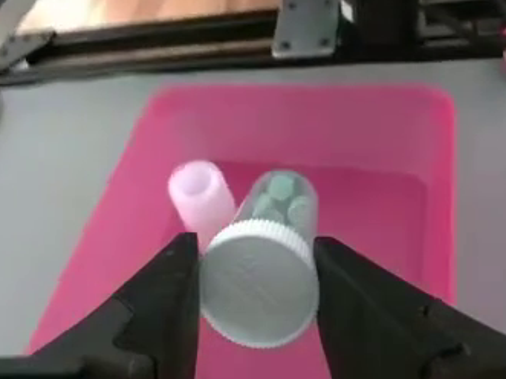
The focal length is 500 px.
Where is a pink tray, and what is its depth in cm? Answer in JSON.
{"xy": [360, 135], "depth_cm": 29.7}
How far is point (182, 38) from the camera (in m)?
0.449
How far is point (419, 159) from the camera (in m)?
0.292
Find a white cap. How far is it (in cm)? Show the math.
Pixel: (259, 277)
Endpoints: (259, 220), (259, 347)
Span in pixels = 347 - 220 = 127 px
Physical span ~ 2.7 cm
Depth = focal length * physical span / span in pixels = 500 * 2.7 / 127 = 10.6 cm
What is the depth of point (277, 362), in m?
0.257
